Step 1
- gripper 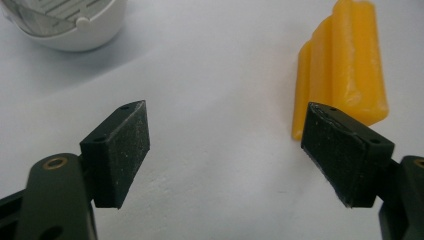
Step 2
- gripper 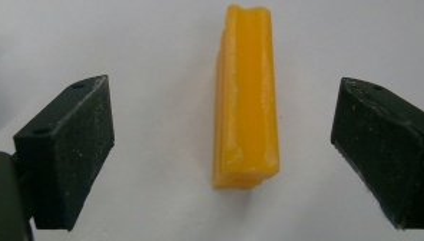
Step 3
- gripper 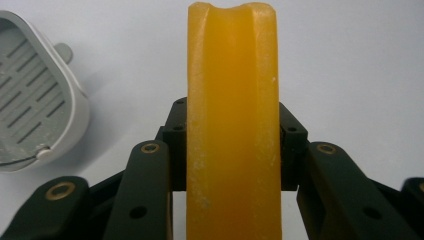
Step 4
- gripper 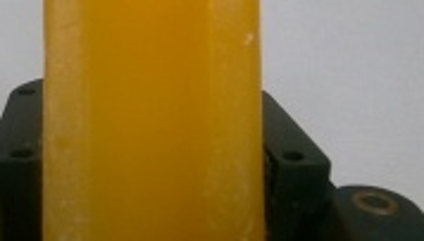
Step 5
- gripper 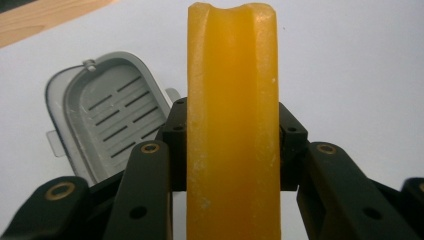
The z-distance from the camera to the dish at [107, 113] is 19.1 cm.
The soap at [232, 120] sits 7.0 cm from the camera.
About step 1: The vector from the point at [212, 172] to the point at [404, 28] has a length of 30.9 cm.
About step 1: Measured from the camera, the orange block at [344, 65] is 14.6 cm away.
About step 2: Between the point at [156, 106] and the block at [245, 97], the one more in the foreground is the block at [245, 97].
